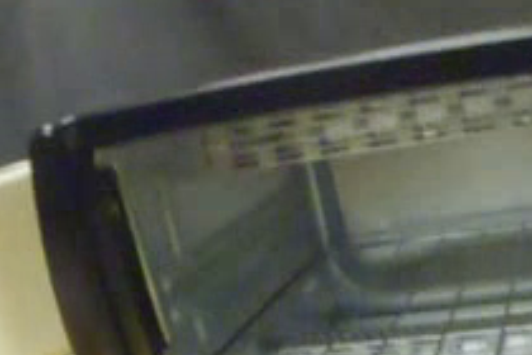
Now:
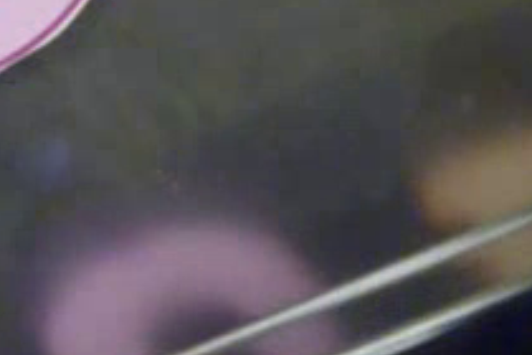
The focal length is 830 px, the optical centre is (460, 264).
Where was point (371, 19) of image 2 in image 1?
out of view
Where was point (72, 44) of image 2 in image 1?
out of view
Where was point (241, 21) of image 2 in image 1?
out of view
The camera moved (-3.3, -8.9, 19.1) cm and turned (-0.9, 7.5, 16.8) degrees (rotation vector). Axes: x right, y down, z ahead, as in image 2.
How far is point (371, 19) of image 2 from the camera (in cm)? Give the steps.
Match in image 1: out of view, so can't triangulate
Depth by eye ≈ 55.5 cm
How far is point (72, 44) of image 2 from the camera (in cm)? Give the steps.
Match in image 1: out of view, so can't triangulate
Depth by eye ≈ 55.2 cm
